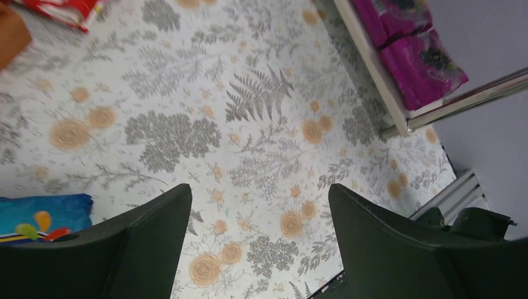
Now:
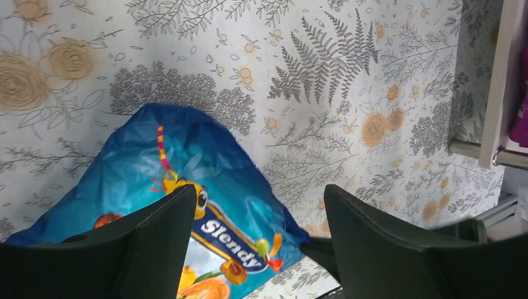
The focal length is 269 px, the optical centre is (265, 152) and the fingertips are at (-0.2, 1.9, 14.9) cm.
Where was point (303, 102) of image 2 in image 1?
[251, 121]
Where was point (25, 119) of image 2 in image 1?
[76, 155]
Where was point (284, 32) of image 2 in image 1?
[225, 83]
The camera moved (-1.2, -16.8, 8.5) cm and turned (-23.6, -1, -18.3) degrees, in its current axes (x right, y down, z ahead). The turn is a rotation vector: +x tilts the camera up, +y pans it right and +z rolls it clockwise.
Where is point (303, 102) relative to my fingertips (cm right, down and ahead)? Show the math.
Match in image 1: (251, 121)
Lens distortion: small
Without the rotation = (251, 121) rotated by (23.6, 1, 18.3) degrees = (286, -5)
Shift in y = -5 - 102 = -107 px
Pixels from centre = -5 - 152 = -157 px
Depth = (focal length * move down - pixels from centre * move ahead) / shift = (269 * (-16.8) - (-157) * 8.5) / (-107) = (-4519.2 - (-1334.5)) / (-107) = -3184.7 / (-107) = 29.8 cm
Right of the camera = (x - centre x) * depth / focal length = (303 - 265) * 29.8 / 269 = 4.2 cm
Down from the camera = (y - centre y) * depth / focal length = (102 - 152) * 29.8 / 269 = -5.5 cm
From the fingertips = (right, down, depth) - fingertips = (4.2, -5.5, 29.8) - (-0.2, 1.9, 14.9) = (4.4, -7.4, 14.9) cm
Between the fingers? no
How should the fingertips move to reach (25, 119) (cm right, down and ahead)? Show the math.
Match in image 1: (76, 155)
Lens distortion: small
Without the rotation = (76, 155) rotated by (23.6, 1, 18.3) degrees = (86, -29)
Shift in y = -29 - 119 = -148 px
Pixels from centre = -29 - 152 = -181 px
Depth = (focal length * move down - pixels from centre * move ahead) / shift = (269 * (-16.8) - (-181) * 8.5) / (-148) = (-4519.2 - (-1538.5)) / (-148) = -2980.7 / (-148) = 20.1 cm
Right of the camera: about -18.2 cm
Down from the camera: about -2.5 cm
From the fingertips = (right, down, depth) - fingertips = (-18.2, -2.5, 20.1) - (-0.2, 1.9, 14.9) = (-18.0, -4.4, 5.2) cm
Between the fingers? no
